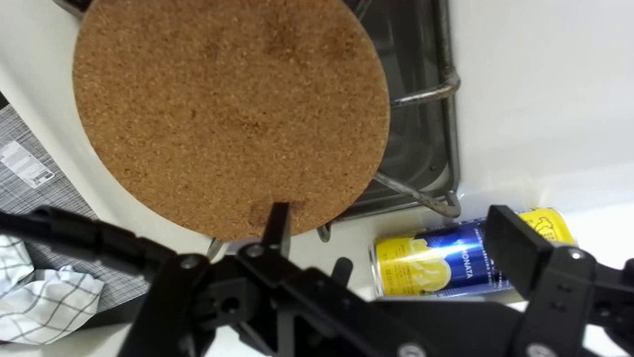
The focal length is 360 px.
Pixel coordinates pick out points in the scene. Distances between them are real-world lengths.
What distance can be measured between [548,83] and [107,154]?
29.3 centimetres

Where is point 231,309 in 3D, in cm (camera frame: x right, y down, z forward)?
(-2.8, 4.1, 11.5)

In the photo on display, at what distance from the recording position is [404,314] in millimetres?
90

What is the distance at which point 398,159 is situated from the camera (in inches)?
11.24

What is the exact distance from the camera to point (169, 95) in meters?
0.210

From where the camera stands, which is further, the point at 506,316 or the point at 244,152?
the point at 244,152

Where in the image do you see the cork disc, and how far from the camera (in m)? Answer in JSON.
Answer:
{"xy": [231, 118], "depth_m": 0.218}

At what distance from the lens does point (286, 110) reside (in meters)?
0.215

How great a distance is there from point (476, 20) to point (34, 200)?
0.601m

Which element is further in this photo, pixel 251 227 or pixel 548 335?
pixel 251 227

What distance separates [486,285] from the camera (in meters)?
0.281

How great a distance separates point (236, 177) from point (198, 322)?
148 millimetres

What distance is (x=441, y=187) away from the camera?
29.5 cm

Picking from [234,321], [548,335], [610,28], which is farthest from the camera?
[610,28]

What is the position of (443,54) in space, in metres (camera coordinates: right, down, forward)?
(0.081, -0.082, 0.239)

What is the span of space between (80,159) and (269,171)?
0.483 ft

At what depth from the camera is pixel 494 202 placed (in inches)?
11.75

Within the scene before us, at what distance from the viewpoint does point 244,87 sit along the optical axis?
0.681 ft
